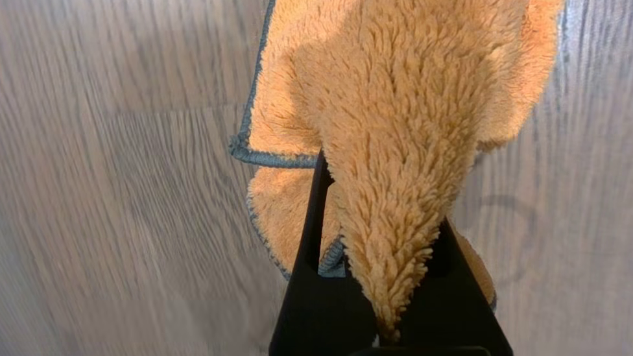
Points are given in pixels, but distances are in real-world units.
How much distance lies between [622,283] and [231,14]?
1.121 ft

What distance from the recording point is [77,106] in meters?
0.32

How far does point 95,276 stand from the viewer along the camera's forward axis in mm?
377

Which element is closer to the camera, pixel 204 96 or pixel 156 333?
pixel 204 96

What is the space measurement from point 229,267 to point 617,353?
320 millimetres

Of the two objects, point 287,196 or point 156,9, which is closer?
point 287,196

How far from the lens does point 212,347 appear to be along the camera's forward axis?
0.39 metres

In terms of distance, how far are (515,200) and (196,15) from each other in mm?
254

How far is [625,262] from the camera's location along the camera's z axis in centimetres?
29.5

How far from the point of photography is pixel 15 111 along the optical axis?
326 millimetres

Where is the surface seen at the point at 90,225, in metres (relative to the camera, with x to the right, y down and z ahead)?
(-0.190, 0.039, 0.357)

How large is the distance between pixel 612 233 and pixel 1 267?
20.13 inches

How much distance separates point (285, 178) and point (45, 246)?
320mm

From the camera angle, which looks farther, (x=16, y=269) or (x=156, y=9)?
(x=16, y=269)

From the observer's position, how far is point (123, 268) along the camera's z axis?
369mm

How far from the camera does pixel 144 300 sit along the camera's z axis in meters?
0.38

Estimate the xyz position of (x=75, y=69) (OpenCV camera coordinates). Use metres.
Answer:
(-0.176, -0.079, 0.305)

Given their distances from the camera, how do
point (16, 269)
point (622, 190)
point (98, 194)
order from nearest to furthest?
point (622, 190)
point (98, 194)
point (16, 269)

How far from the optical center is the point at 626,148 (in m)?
0.27

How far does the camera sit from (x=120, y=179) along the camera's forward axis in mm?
335

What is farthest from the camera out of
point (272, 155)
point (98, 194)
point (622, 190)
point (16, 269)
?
point (16, 269)

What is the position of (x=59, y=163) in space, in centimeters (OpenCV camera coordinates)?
(-20.6, -1.2, 33.8)

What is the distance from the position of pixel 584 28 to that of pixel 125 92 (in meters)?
0.31
